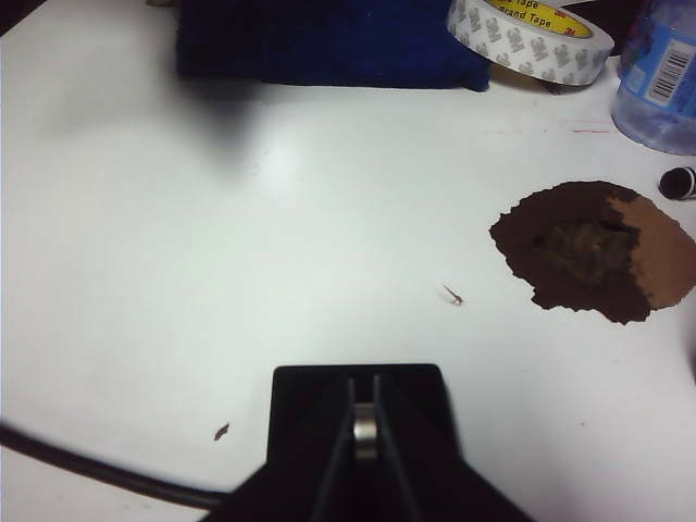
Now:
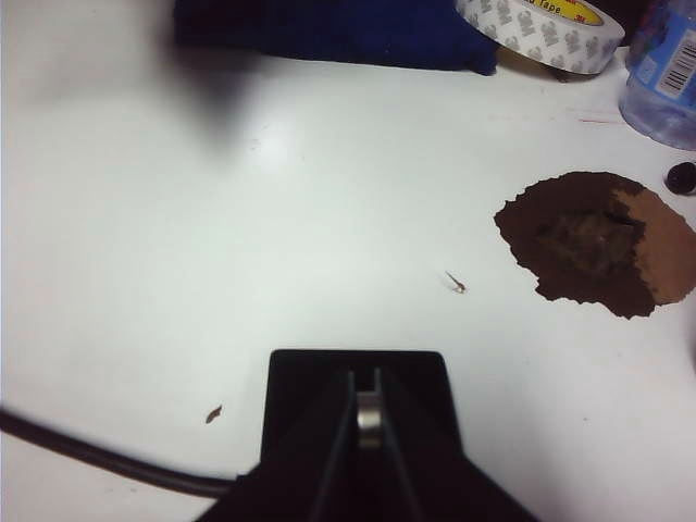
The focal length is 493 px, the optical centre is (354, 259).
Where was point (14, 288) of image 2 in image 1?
[71, 381]
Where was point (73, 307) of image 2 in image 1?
[119, 395]
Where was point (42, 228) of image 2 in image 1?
[91, 329]
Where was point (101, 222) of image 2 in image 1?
[139, 321]
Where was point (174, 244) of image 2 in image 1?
[199, 337]
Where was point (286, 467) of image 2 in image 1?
on the gripper
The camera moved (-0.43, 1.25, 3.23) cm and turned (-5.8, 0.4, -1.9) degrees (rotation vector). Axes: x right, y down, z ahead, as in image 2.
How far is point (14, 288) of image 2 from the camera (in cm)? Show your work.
Same point in image 1: (71, 381)
Lens distortion: small
Without the rotation = (71, 381) rotated by (5.8, -0.4, 1.9) degrees = (69, 320)
Disparity in x = 69 − 14 = 55 px
Pixels from centre = 69 − 354 = -285 px
Depth = (focal length × move right − pixels from centre × move ahead) / disparity = (493 × (-0.43) − (-285) × 3.23) / 55 = (-211.99 − (-920.55)) / 55 = 708.56 / 55 = 12.9 cm
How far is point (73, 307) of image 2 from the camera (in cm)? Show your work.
Same point in image 1: (119, 395)
Lens distortion: small
Without the rotation = (119, 395) rotated by (5.8, -0.4, 1.9) degrees = (116, 335)
Disparity in x = 116 − 73 = 43 px
Pixels from centre = 116 − 354 = -238 px
Depth = (focal length × move right − pixels from centre × move ahead) / disparity = (493 × (-0.43) − (-238) × 3.23) / 43 = (-211.99 − (-768.74)) / 43 = 556.75 / 43 = 12.9 cm
